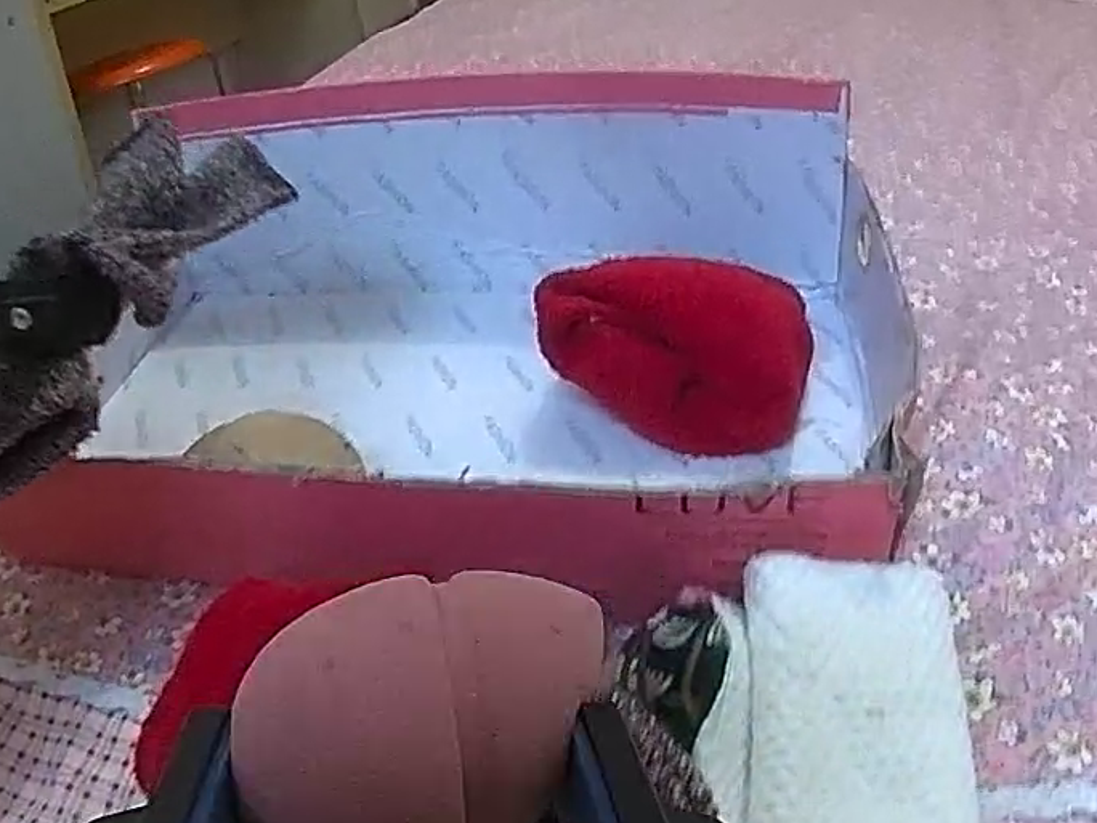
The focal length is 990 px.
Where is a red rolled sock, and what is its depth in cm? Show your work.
Position in the image: (676, 356)
Opposite edges: (544, 356), (812, 356)
Apparent span = 812 - 544 = 268 px
Actual span ≈ 8.0 cm
Depth = focal length × actual span / apparent span = 990 × 8.0 / 268 = 29.6 cm
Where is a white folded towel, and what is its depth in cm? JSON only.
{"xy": [852, 766], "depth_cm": 17.4}
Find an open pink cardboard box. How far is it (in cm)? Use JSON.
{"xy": [459, 509], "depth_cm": 23.1}
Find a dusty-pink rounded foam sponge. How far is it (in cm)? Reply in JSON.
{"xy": [419, 733], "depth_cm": 10.4}
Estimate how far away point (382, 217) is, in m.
0.373
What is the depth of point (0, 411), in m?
0.236
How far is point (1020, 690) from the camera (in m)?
0.196
